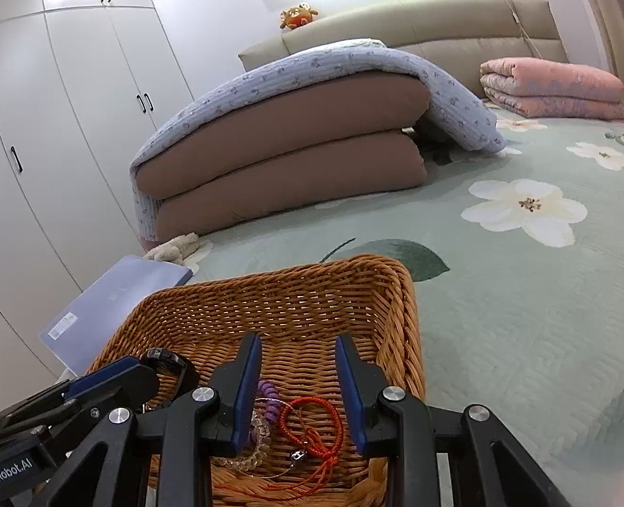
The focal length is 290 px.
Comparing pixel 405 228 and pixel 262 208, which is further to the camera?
pixel 262 208

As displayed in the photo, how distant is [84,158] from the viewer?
3.096ft

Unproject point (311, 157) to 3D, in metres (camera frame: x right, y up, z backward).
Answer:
(0.001, 0.167, -0.480)

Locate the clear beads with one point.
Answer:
(253, 450)

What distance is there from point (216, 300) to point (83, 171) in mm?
1221

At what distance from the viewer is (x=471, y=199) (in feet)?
1.20

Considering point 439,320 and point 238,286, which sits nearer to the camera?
point 439,320

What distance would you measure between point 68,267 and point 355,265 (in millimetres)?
1197

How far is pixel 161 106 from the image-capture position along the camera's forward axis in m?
1.41

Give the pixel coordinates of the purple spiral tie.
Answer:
(272, 415)

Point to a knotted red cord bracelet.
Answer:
(316, 428)

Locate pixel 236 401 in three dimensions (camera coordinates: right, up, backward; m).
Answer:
(-0.022, -0.044, -0.075)

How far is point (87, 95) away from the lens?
921 millimetres

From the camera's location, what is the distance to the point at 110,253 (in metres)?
1.06

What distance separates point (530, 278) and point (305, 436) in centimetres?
23.8

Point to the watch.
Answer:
(169, 359)

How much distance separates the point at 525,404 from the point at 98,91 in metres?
1.76

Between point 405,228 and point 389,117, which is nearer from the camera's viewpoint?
point 405,228

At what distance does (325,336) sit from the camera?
0.23 metres

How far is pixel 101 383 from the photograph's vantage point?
9.9 centimetres

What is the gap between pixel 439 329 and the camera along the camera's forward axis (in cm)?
21.1
